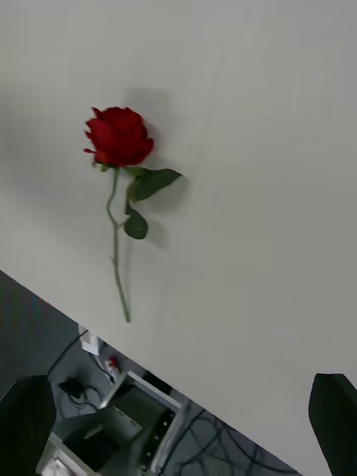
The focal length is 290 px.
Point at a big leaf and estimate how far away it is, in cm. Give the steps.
Pixel: (148, 184)
Edges: (133, 192), (170, 169)
Size in pixels = sqrt((170 - 133)**2 + (192 - 169)**2) = 44 px
Real size ~ 5.2 cm
Depth = focal length * real size / size in pixels = 290 * 5.2 / 44 = 34.3 cm
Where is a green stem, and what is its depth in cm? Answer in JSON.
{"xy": [115, 227], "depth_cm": 43.0}
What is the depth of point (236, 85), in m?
0.298
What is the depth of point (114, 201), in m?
0.419
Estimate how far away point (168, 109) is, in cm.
34.2
